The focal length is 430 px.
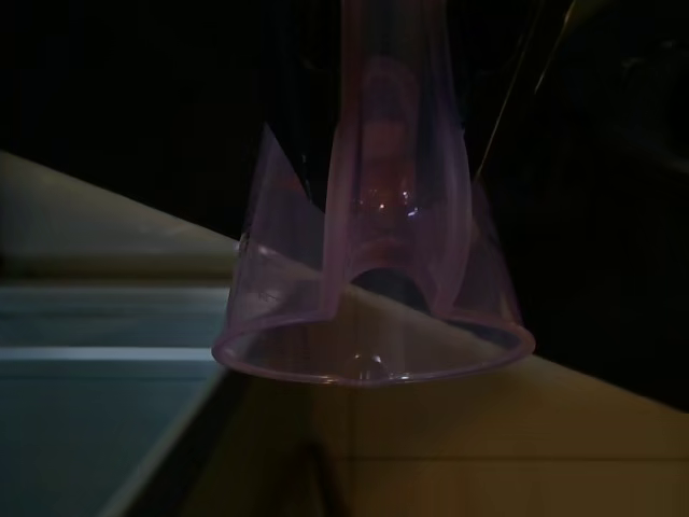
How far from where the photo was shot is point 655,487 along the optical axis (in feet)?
2.64

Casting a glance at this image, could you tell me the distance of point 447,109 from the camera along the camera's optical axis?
3.00 inches

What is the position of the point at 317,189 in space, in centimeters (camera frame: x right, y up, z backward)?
(-0.5, 1.4, -7.8)

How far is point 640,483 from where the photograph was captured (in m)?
0.80

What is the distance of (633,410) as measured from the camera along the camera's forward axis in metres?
0.79

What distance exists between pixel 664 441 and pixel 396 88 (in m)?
1.00

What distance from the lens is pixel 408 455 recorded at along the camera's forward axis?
0.81m

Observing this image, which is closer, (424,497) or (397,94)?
(397,94)

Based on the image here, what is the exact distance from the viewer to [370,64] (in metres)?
0.08

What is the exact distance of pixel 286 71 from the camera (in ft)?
0.22

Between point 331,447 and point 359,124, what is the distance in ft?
2.46

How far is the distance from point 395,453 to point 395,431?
0.04m

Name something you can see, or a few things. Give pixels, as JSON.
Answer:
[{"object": "clear purple plastic cup", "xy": [371, 312]}]

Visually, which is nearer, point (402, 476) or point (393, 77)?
point (393, 77)

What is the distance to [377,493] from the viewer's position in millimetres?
819

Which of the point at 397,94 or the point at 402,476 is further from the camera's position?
the point at 402,476

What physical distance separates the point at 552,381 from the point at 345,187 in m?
0.84

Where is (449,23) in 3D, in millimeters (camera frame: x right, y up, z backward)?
(18, 41, -72)
